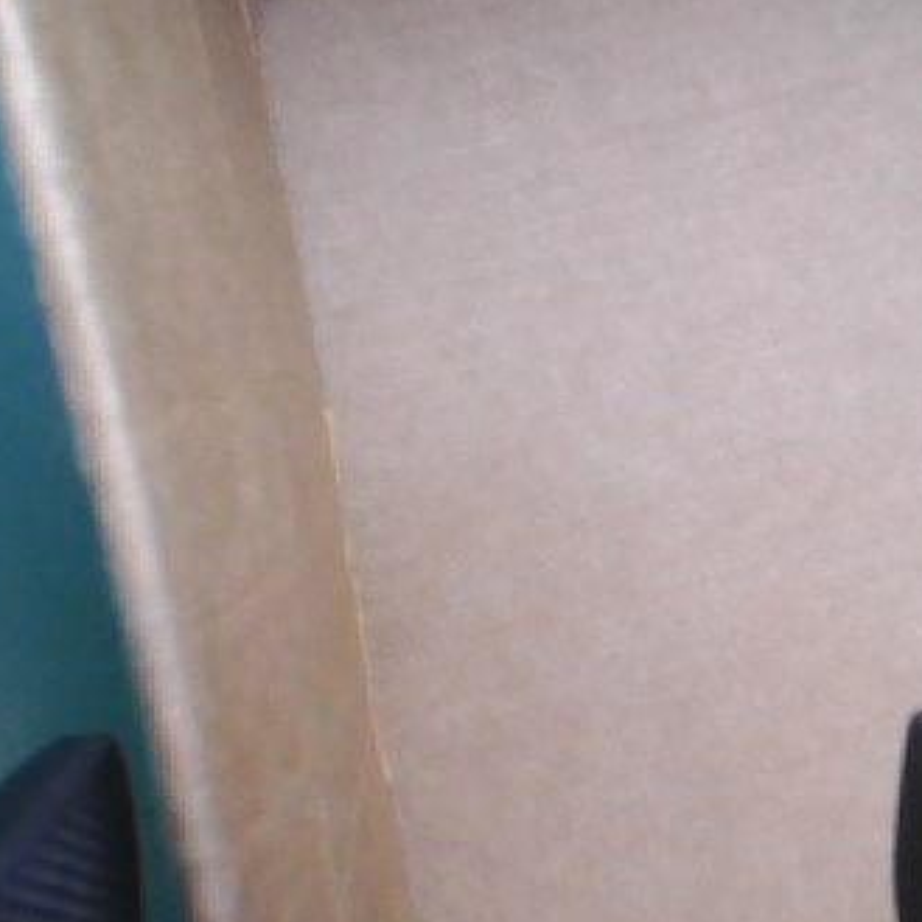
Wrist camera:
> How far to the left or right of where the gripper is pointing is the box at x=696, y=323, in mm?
27 millimeters to the right.
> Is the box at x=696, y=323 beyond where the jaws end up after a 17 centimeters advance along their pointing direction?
No.
